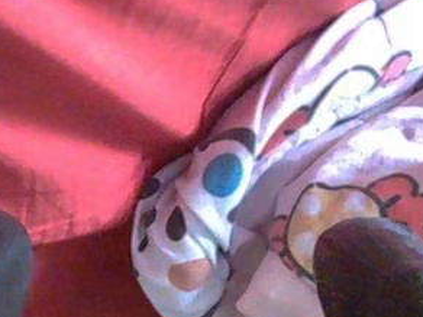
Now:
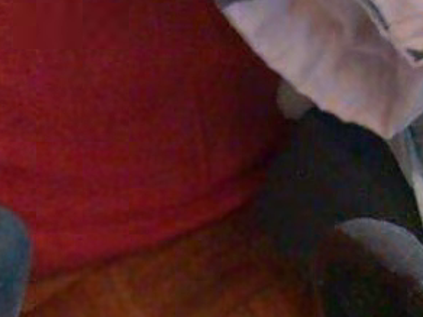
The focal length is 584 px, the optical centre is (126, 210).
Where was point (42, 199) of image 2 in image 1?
out of view
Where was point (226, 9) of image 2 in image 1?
out of view
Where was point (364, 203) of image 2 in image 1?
out of view
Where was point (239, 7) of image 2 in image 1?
out of view
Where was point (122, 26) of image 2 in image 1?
out of view
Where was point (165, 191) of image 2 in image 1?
out of view
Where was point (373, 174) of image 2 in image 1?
out of view
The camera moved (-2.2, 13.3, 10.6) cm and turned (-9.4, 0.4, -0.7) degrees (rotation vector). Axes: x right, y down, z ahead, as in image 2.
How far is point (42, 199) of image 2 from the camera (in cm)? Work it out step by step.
In image 1: out of view, so can't triangulate
Depth by eye ≈ 49.0 cm
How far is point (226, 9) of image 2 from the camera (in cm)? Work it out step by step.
In image 1: out of view, so can't triangulate
Depth by eye ≈ 33.2 cm
